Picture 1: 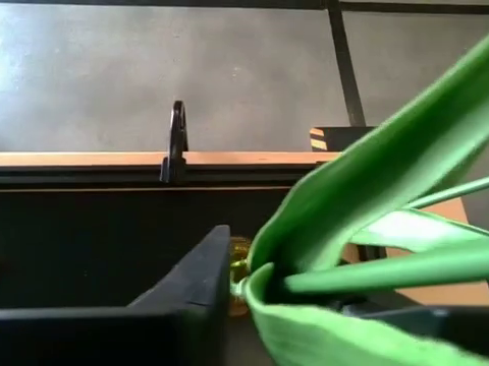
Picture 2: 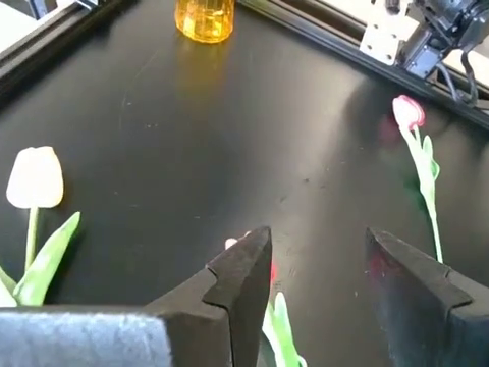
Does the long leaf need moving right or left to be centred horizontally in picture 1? Left.
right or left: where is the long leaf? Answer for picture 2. Left.
